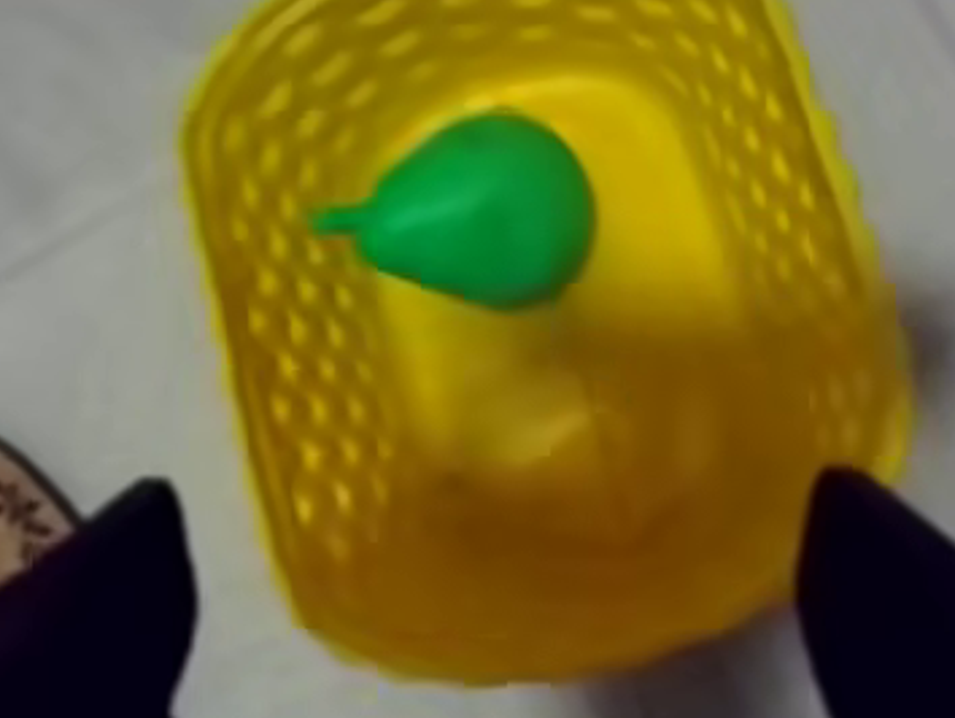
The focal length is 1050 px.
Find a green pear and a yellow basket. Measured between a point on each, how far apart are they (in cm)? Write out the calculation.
Green pear: pixel (484, 211), depth ≈ 34.4 cm
Yellow basket: pixel (789, 171), depth ≈ 31.3 cm
Difference in the image plane ≈ 9.5 cm
Depth difference = 34.4 − 31.3 = 3.1 cm
Total distance = √(difference in the image plane² + depth difference²) = √(9.5² + 3.1²) = 10.0 cm
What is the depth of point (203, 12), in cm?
42.8
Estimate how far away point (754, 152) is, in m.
0.34
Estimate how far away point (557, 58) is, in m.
0.39
